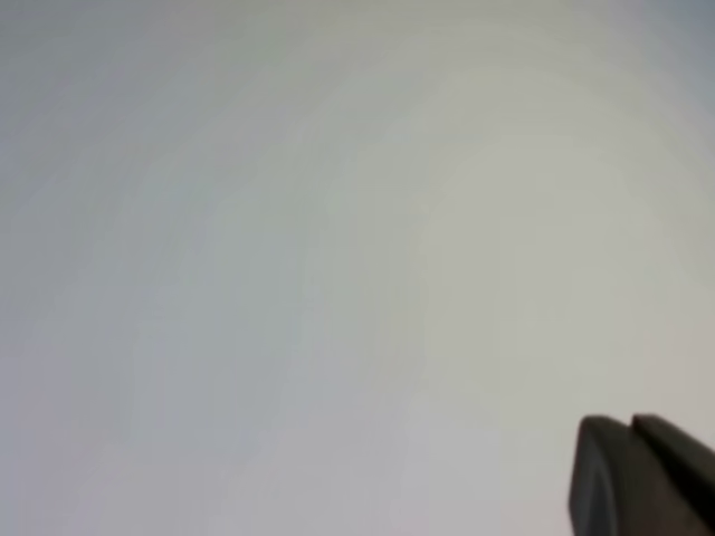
Estimate, in the real 3D scene, the distance from pixel <220, 518> to pixel <494, 331>.
[A] 0.069 meters
[B] 0.243 meters
[C] 0.105 meters
[D] 0.160 meters

[B] 0.243 meters

camera to pixel <494, 331> distance pls
[A] 0.316 meters
[B] 0.517 meters

[B] 0.517 meters

distance from camera to pixel <67, 102>?
[A] 0.496 meters
[B] 1.037 meters
[C] 0.237 meters

[A] 0.496 meters

From where this photo was taken, how far away is pixel <378, 216>?
[A] 0.102 meters
[B] 0.514 meters
[C] 0.300 meters
[D] 0.175 meters

[B] 0.514 meters

I want to know how far pixel <583, 366> is from the camera.
[A] 1.022 meters
[B] 0.267 meters
[C] 0.522 meters
[D] 0.136 meters

[C] 0.522 meters

How far is pixel <220, 518> from where the picture was taken?
[A] 0.488 meters
[B] 0.279 meters

[A] 0.488 meters

Camera distance of pixel <352, 225>?
[A] 0.512 meters
[B] 1.023 meters
[C] 2.046 meters

[A] 0.512 meters

